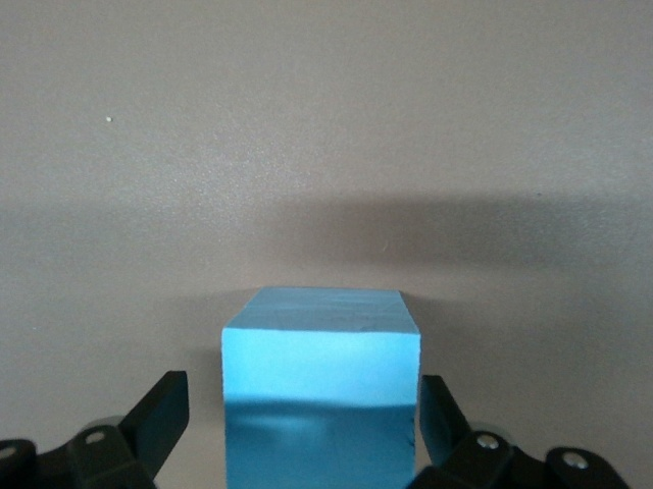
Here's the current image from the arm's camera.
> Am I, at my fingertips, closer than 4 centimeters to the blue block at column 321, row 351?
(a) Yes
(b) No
b
